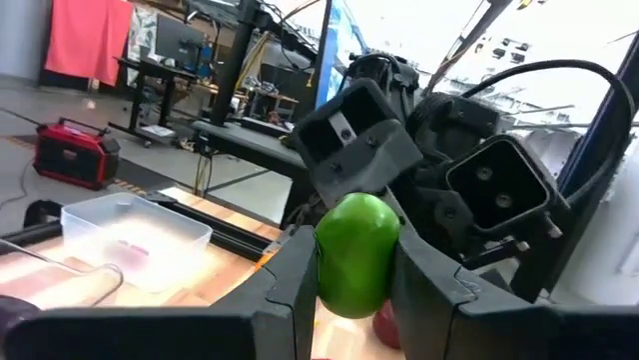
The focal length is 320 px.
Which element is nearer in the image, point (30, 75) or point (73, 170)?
point (73, 170)

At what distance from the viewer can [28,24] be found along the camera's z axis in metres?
4.092

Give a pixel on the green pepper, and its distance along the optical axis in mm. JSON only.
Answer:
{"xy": [355, 254], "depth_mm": 90}

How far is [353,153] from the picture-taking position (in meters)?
0.175

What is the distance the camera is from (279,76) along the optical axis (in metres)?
3.921

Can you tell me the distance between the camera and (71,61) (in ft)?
13.449

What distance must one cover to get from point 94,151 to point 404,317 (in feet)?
9.389

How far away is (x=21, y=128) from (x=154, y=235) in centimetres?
358.4

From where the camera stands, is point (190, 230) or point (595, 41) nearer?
point (190, 230)

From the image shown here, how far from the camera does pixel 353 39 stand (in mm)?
1054

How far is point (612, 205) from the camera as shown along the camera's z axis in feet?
11.259

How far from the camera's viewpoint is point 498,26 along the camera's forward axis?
366.0 centimetres

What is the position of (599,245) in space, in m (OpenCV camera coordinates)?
(3.017, 0.680, 3.480)

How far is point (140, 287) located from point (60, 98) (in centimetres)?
512.6

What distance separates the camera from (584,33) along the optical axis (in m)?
3.294

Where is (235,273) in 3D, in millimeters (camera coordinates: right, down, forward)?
(-150, 156, 556)

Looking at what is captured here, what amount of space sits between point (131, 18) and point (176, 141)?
1545mm

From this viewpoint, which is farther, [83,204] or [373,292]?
[83,204]
